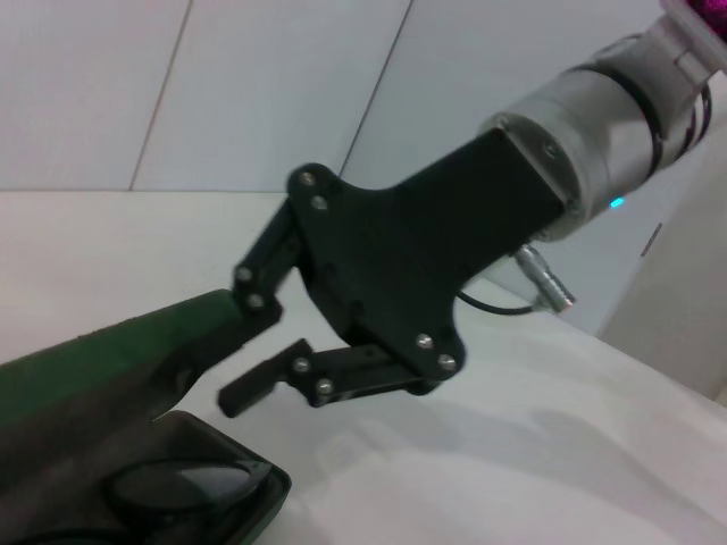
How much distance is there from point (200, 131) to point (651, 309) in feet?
4.712

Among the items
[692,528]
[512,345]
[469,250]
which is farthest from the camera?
[512,345]

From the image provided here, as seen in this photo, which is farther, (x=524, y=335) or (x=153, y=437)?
(x=524, y=335)

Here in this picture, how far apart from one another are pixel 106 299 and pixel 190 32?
251 mm

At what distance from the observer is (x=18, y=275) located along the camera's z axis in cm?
40.7

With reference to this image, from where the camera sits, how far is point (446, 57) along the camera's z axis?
0.864 meters

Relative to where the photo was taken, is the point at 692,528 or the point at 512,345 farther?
the point at 512,345

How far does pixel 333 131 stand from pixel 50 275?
1.653ft

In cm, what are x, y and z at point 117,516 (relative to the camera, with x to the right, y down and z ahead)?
(-8.5, 8.6, 24.8)

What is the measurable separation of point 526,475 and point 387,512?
134 millimetres

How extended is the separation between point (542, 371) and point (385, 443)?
0.283m

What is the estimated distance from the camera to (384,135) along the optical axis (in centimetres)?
90.7

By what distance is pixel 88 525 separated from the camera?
24.2 centimetres

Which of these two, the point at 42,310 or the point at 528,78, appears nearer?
the point at 42,310

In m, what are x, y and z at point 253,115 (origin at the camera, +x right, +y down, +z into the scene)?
(-0.103, -0.162, 0.701)

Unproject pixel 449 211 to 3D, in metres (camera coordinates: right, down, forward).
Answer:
(0.034, -0.024, 0.256)

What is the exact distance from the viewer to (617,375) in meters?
0.728

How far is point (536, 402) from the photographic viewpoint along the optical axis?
1.842 ft

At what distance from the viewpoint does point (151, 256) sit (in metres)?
0.510

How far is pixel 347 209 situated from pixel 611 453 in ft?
1.231

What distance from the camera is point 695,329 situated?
1.771 meters

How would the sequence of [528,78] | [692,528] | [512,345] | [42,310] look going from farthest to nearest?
[528,78]
[512,345]
[692,528]
[42,310]

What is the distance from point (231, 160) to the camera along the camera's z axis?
0.708m
